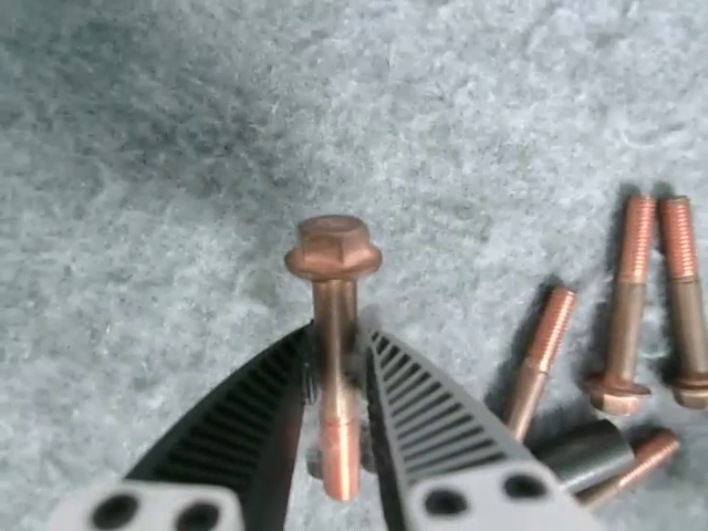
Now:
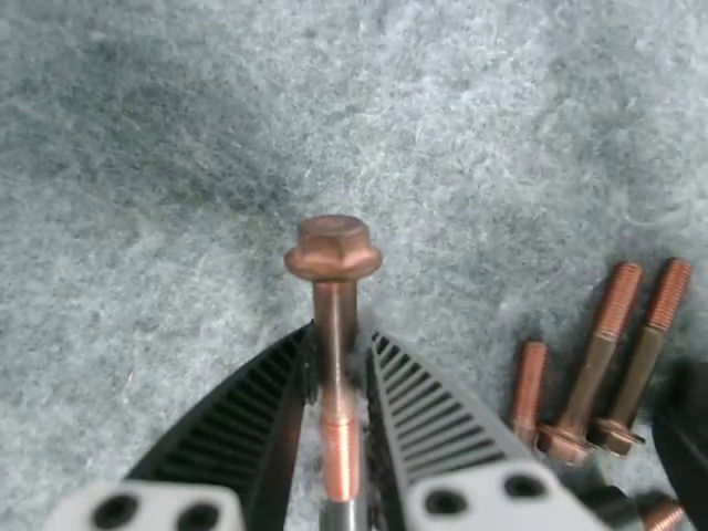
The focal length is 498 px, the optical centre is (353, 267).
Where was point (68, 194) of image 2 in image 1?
[25, 145]
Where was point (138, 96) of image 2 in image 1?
[87, 34]
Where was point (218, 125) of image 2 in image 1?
[174, 60]
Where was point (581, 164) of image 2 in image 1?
[573, 82]
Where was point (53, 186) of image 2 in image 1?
[9, 138]
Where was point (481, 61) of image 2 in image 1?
out of view
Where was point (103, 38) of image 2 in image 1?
out of view
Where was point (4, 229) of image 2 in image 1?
out of view
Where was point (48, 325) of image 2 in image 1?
[21, 281]
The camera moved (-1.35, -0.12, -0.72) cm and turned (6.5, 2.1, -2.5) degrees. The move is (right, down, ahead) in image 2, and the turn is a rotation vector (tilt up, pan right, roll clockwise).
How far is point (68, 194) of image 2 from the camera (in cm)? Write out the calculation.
In image 1: (25, 145)
Lens distortion: small
Corrected for the turn = (25, 145) rotated by (-6.5, -2.1, 2.5) degrees = (11, 187)
Disparity in x = 11 - 68 = -57 px
Pixels from centre = 11 - 353 = -342 px
Depth = (focal length * move right - pixels from centre * move ahead) / disparity = (498 * (-1.35) - (-342) * (-0.72)) / (-57) = (-672.3 - 246.24) / (-57) = -918.54 / (-57) = 16.1 cm
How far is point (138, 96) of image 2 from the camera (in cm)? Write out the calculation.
In image 1: (87, 34)
Lens distortion: small
Corrected for the turn = (87, 34) rotated by (-6.5, -2.1, 2.5) degrees = (85, 85)
Disparity in x = 85 - 138 = -53 px
Pixels from centre = 85 - 353 = -268 px
Depth = (focal length * move right - pixels from centre * move ahead) / disparity = (498 * (-1.35) - (-268) * (-0.72)) / (-53) = (-672.3 - 192.96) / (-53) = -865.26 / (-53) = 16.3 cm
